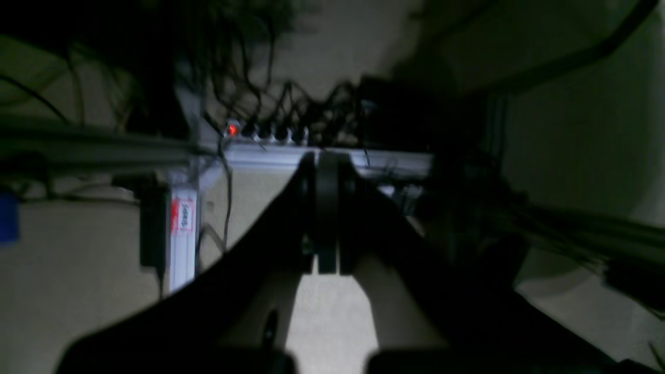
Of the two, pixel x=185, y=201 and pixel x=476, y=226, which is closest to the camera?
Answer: Pixel x=185, y=201
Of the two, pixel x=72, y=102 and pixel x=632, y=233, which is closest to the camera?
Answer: Pixel x=632, y=233
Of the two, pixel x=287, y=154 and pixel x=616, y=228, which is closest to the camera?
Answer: Pixel x=616, y=228
